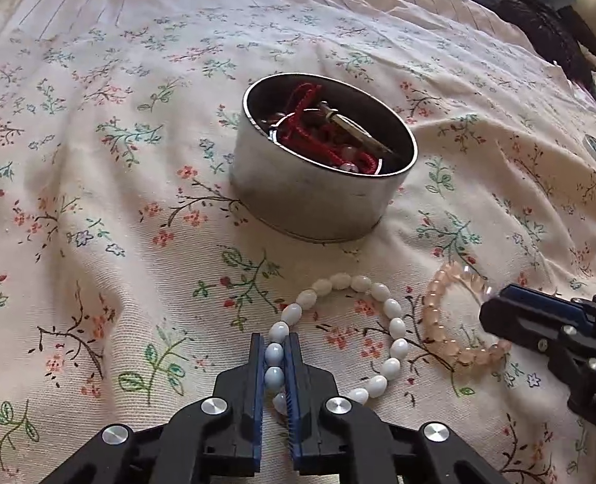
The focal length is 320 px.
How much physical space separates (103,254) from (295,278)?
90mm

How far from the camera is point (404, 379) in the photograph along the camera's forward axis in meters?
0.126

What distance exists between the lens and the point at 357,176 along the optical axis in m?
0.135

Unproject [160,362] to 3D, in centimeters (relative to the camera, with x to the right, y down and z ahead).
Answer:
(-4.9, 4.3, 10.2)

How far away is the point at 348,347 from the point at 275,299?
3.9 centimetres

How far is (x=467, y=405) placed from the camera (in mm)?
116

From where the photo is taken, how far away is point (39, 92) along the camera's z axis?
0.204 meters

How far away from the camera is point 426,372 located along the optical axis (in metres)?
0.129

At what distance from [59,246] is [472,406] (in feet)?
0.706

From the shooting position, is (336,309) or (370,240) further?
(370,240)

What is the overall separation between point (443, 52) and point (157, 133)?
1.267 ft

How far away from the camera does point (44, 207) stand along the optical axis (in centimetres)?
16.0

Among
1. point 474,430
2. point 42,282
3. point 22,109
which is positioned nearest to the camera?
point 474,430

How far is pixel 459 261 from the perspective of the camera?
6.95 inches

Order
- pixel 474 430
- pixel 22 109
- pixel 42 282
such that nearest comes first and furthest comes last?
pixel 474 430 < pixel 42 282 < pixel 22 109

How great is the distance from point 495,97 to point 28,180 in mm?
464

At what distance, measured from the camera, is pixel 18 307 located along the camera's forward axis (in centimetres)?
11.6

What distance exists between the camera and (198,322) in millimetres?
128

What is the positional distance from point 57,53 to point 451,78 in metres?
0.439

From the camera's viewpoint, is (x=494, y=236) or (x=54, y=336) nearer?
(x=54, y=336)

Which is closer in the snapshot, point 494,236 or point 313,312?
point 313,312

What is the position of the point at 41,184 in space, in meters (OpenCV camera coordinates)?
(-0.177, -0.044, 0.168)

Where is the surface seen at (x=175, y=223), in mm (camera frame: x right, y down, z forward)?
(-59, -9, 148)
